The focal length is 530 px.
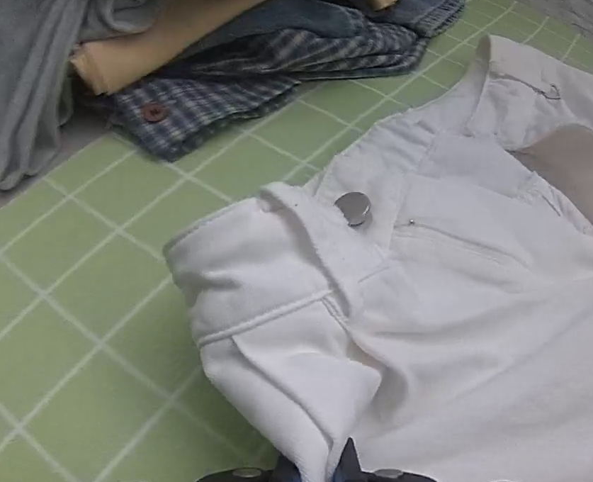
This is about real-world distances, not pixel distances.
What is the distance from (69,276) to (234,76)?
0.539 feet

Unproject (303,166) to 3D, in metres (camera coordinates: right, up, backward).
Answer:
(0.004, 0.041, -0.284)

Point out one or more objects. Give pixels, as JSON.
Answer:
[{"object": "soft white trousers", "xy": [565, 376]}]

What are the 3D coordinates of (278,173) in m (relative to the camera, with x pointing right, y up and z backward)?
(-0.010, 0.036, -0.278)

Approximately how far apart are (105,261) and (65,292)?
2.3 cm

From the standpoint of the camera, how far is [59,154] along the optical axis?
275 millimetres

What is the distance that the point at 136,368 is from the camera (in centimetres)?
19.5

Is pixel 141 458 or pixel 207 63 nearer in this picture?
pixel 141 458

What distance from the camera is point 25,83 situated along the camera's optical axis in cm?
24.6

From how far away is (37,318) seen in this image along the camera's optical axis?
0.205 metres

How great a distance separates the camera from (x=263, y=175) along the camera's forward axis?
275 mm

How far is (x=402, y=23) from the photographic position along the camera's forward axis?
15.87 inches

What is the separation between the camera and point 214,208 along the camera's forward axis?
0.840 feet

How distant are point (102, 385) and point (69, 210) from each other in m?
0.100

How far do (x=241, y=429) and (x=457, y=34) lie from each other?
39.7 cm

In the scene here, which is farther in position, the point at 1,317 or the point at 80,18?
the point at 80,18

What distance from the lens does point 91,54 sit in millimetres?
260
